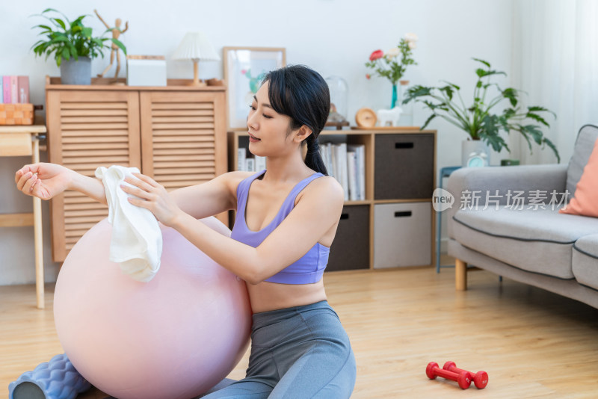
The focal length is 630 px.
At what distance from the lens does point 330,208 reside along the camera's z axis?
1521 mm

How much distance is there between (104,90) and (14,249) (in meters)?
1.02

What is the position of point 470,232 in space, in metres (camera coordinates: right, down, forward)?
(0.80, 0.16, 2.95)

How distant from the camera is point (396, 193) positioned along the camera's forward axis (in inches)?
146

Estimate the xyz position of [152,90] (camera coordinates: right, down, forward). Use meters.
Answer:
(-0.75, -0.56, 3.21)

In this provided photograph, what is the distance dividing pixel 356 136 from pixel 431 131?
0.45 metres

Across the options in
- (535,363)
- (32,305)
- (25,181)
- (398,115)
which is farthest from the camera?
(398,115)

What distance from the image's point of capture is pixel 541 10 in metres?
3.85

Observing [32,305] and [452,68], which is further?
[452,68]

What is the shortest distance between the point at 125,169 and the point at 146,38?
2235 millimetres

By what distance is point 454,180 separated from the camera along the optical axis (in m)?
3.13

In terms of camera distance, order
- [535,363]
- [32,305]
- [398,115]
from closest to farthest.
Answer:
[535,363]
[32,305]
[398,115]

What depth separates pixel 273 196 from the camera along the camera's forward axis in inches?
63.7

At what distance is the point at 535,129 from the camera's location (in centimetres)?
366

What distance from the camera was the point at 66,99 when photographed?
310cm

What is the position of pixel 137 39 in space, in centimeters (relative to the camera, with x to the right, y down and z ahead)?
(-89, -88, 347)

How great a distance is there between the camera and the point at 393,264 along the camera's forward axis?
372 centimetres

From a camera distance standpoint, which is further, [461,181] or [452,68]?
[452,68]

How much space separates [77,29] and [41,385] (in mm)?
1908

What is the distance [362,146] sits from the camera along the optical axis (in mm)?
3652

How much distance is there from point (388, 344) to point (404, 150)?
155cm

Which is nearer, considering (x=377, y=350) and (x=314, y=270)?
(x=314, y=270)

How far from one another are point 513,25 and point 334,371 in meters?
3.40
